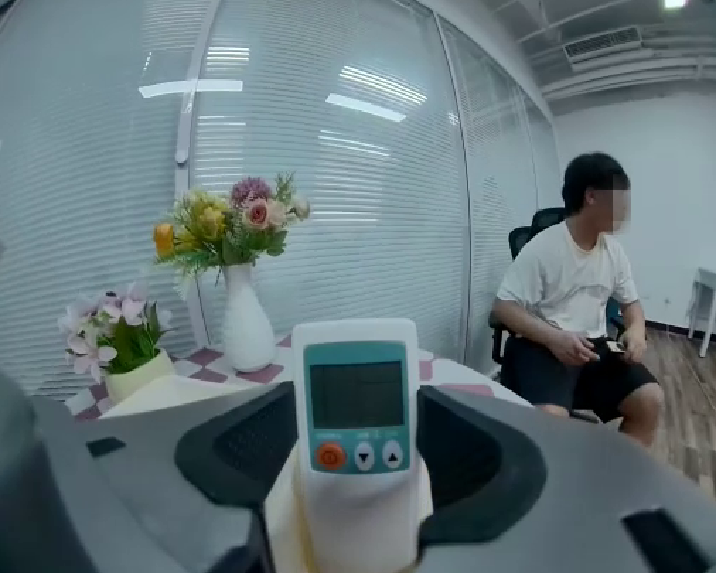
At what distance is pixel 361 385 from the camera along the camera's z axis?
3.42 inches

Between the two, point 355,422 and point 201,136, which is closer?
point 355,422

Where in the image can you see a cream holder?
[285,553]

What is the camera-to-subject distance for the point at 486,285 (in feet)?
3.510

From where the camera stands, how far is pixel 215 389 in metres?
0.169

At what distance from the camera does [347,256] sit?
0.658m

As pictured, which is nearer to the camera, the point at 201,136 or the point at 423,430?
the point at 423,430

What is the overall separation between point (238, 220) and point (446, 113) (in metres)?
1.047

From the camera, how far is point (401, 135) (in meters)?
0.688

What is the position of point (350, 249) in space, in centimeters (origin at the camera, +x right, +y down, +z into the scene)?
(-2.4, -11.5, 65.9)

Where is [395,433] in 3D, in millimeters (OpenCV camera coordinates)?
(16, 63, 81)

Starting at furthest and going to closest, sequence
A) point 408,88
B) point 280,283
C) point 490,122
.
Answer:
point 490,122
point 408,88
point 280,283

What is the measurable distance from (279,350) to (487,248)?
3.610ft

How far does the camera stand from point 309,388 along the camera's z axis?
0.087 meters

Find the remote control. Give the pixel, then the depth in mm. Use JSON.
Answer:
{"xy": [357, 433], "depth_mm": 81}

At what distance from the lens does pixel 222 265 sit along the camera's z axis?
0.329 meters

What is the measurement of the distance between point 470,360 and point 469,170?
3.322 ft

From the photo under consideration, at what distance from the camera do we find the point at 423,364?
1.236 feet

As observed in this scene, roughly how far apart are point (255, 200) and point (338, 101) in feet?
1.792
